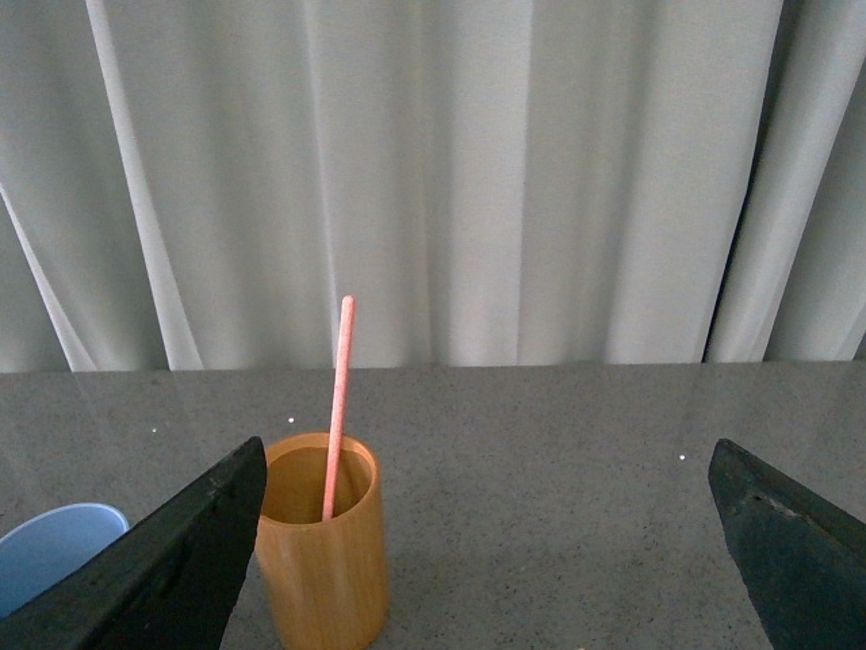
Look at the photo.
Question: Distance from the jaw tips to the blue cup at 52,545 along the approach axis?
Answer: Approx. 5.5 inches.

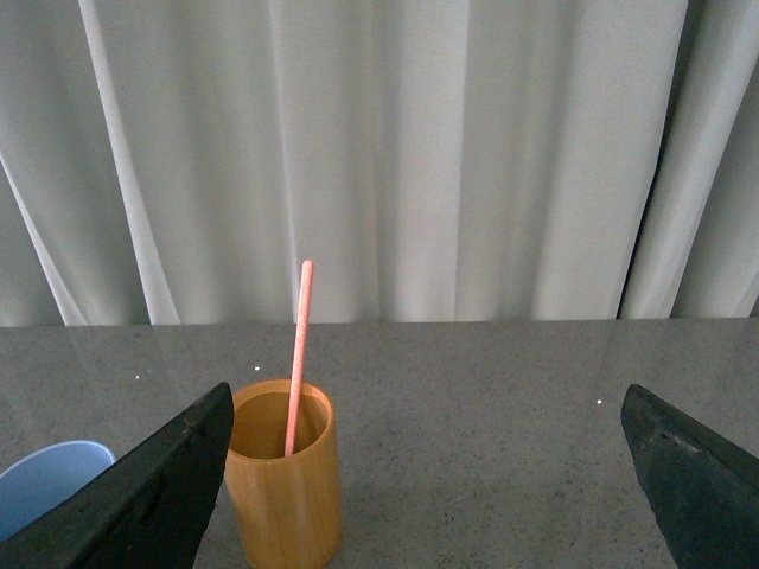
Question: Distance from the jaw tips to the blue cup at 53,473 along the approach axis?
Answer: Approx. 5.6 inches.

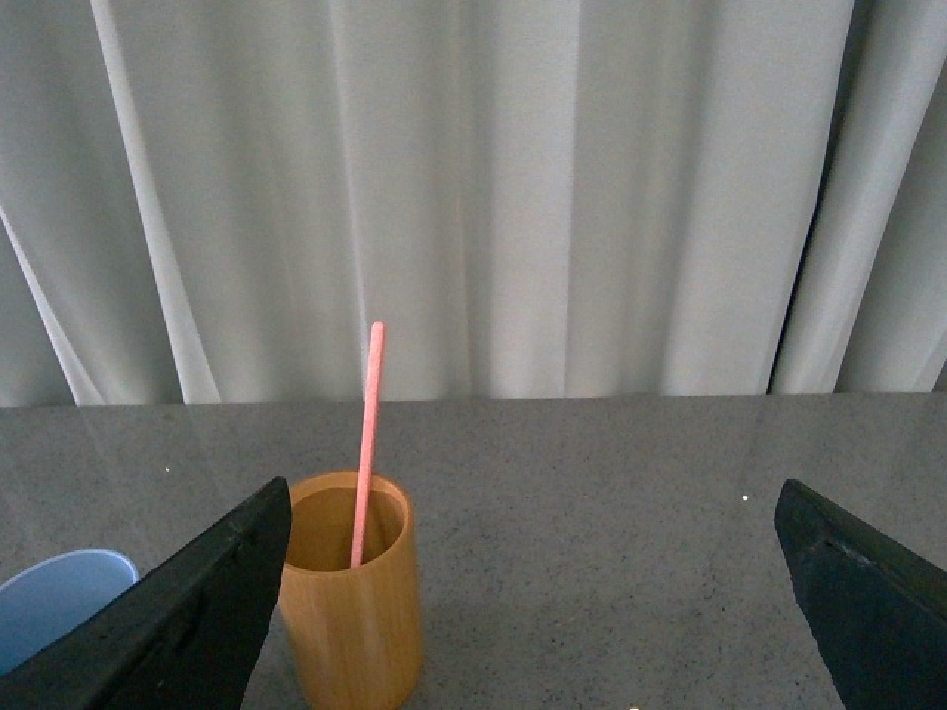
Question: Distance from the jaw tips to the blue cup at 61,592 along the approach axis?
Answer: Approx. 5.6 inches.

